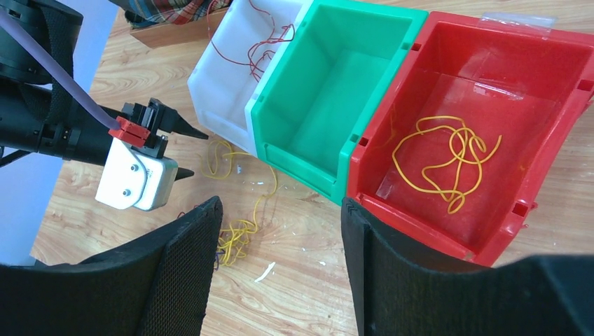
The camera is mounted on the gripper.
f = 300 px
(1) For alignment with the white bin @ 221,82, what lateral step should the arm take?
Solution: About 0.092m to the left, I think.
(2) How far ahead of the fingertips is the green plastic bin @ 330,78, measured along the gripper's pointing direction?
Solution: Still 0.237m.
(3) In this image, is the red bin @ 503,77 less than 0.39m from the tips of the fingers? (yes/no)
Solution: Yes.
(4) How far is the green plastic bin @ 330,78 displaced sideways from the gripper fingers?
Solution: 0.050m to the right to line up with the green plastic bin @ 330,78.
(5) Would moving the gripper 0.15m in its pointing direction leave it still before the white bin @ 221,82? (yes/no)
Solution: Yes.
